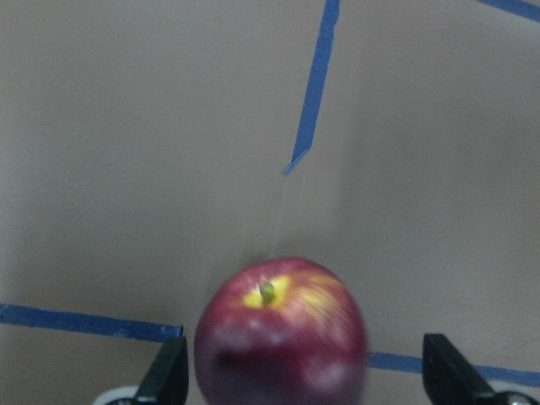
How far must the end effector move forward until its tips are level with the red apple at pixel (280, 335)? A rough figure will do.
3 cm in the pointing direction.
